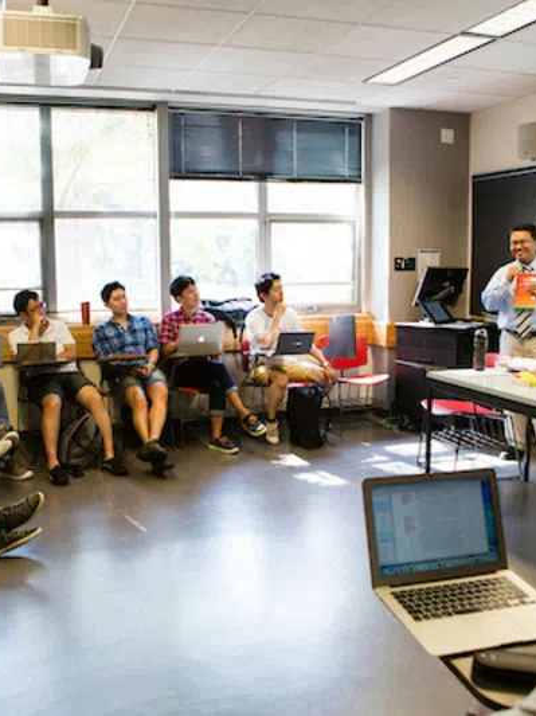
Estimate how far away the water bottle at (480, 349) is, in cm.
443.4
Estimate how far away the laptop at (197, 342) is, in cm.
539.1
